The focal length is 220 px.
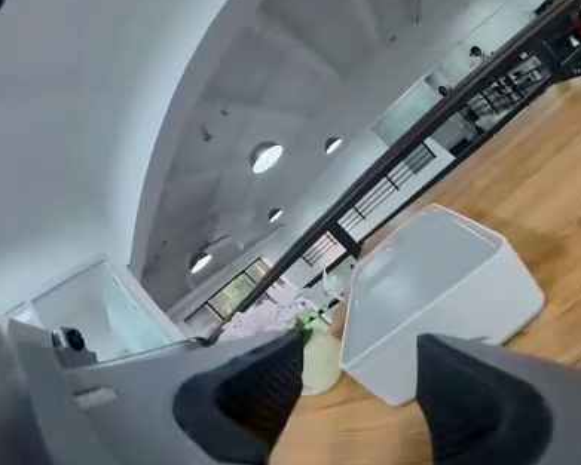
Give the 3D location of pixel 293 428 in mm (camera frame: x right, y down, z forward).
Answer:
(-15, 324, 313)

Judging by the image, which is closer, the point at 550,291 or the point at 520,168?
the point at 550,291

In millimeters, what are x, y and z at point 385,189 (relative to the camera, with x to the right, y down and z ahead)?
(2382, -1114, 5266)

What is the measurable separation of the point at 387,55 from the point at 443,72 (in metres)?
1.434

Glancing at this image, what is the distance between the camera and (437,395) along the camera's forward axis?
0.211 feet

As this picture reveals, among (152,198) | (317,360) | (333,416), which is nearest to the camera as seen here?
(333,416)

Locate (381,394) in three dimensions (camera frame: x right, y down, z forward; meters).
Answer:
(0.084, 0.172, 0.192)

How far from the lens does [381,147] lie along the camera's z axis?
16.593 feet

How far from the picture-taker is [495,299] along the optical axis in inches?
5.18

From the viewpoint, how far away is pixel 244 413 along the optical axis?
0.200 feet

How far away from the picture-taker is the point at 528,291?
11.9cm

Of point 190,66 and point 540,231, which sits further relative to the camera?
point 190,66

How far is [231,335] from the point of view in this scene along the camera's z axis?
1.098 ft

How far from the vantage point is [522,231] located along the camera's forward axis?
197 mm

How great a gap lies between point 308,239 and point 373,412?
3.319 feet

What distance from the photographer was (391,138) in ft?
16.310

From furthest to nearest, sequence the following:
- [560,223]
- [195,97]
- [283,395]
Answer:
[195,97] → [560,223] → [283,395]

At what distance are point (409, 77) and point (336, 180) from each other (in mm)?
3193

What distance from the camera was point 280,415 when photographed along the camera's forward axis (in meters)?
0.076

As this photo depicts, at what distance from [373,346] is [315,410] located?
0.221 m

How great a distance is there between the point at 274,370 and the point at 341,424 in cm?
27.1

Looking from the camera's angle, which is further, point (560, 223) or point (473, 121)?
point (473, 121)

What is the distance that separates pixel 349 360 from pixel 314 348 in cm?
13.6
